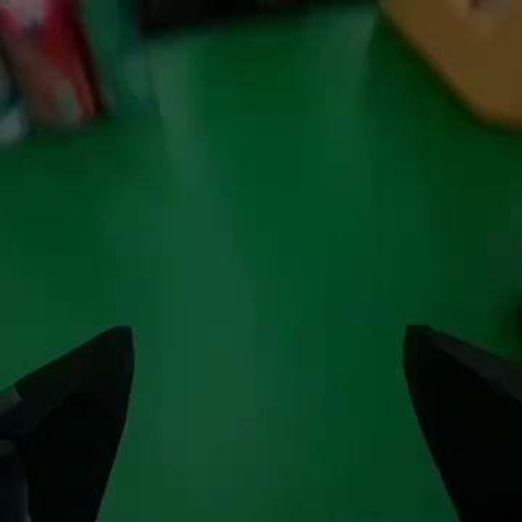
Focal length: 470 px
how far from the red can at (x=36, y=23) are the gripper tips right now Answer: 0.361 m
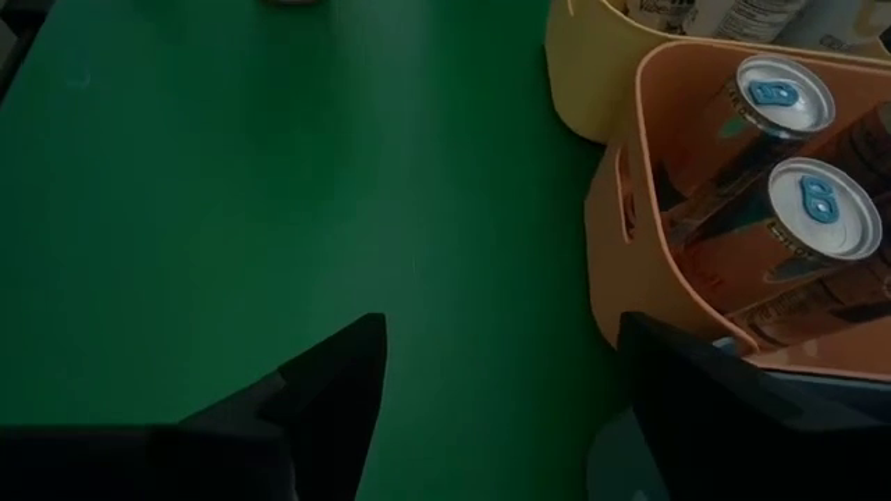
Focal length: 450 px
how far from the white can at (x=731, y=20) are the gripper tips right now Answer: 0.303 m
